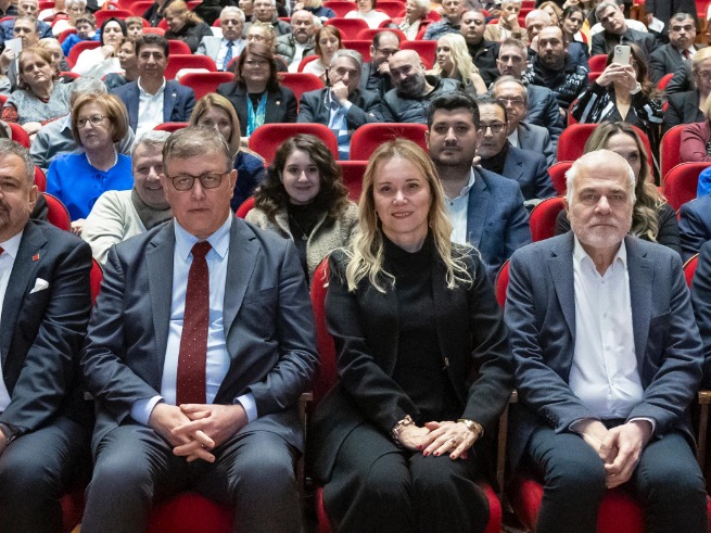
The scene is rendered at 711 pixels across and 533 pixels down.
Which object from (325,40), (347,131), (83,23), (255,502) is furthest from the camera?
(83,23)

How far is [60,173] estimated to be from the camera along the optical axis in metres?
3.23

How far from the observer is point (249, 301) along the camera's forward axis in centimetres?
209

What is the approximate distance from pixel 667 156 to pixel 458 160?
127 centimetres

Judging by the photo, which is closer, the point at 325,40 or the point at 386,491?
the point at 386,491

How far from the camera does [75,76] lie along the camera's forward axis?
5.16 metres

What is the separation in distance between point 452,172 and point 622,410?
3.03 ft

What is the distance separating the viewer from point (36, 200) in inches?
90.2

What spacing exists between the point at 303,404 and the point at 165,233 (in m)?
0.46

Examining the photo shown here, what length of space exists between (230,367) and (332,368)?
266 millimetres

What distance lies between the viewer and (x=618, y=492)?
6.59 feet

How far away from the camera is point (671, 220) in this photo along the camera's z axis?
269cm

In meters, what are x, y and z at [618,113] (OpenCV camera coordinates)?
(0.97, -0.58, 3.92)

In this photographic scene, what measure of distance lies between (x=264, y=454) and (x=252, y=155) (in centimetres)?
148

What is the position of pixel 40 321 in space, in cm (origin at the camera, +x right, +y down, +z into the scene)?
(-65, 11, 208)

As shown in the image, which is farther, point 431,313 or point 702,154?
point 702,154

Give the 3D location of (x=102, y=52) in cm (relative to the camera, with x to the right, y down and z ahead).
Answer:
(-140, -118, 554)

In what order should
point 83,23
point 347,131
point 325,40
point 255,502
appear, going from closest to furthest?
point 255,502 → point 347,131 → point 325,40 → point 83,23

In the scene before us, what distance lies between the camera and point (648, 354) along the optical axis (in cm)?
214

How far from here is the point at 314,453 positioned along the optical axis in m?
2.11

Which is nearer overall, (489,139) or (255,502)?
(255,502)

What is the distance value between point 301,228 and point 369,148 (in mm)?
1112

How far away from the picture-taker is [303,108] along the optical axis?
4.24m
